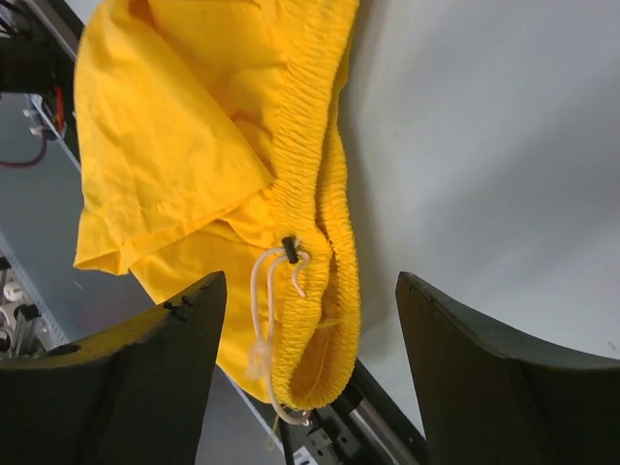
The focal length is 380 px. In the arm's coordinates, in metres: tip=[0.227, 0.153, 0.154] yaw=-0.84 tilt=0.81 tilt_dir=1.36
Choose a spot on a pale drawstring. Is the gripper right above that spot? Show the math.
Pale drawstring: at (262, 351)
Spot straight below the gripper: (424, 211)
Error right in the image ≈ -0.116 m
Error up in the image ≈ -0.123 m
Image right, in the arm's axes = (cos(yaw), sin(yaw)) = (cos(-0.84), sin(-0.84)) = (0.667, -0.745)
Image up, in the arm's axes = (-sin(yaw), cos(yaw)) = (0.745, 0.667)
Move = error right × image right + error up × image up = -0.116 × (0.667, -0.745) + (-0.123) × (0.745, 0.667) = (-0.169, 0.004) m
Goal = tip + move = (0.227, 0.153) + (-0.169, 0.004) = (0.058, 0.157) m
Distance to move = √((-0.169)² + 0.004²) = 0.169 m
Lined up (within 0.02 m)? 0.169 ≥ 0.02, so no
